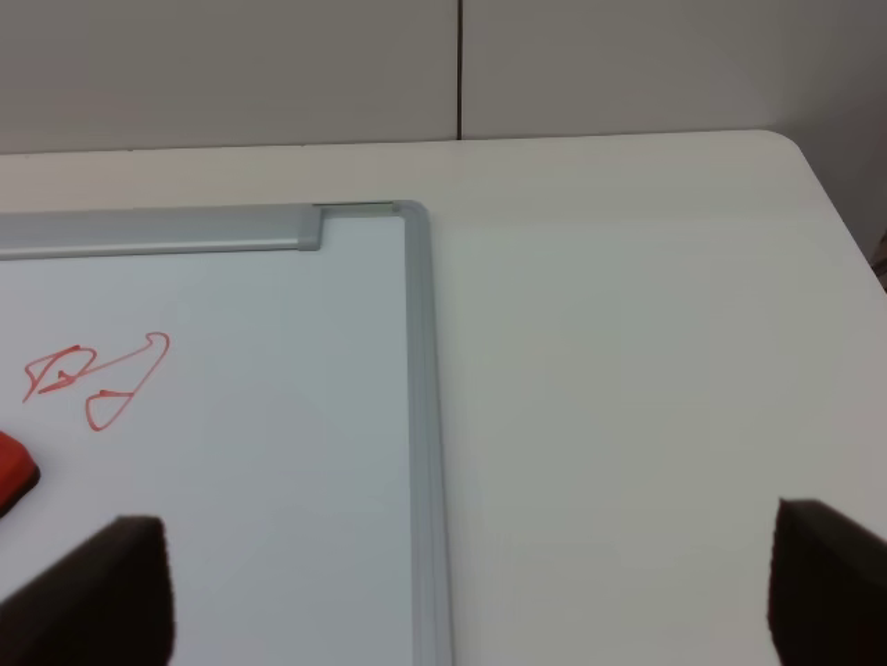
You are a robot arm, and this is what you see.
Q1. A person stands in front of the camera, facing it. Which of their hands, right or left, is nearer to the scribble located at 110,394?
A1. right

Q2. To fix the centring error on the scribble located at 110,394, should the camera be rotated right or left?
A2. left

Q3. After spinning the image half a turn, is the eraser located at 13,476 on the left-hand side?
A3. no

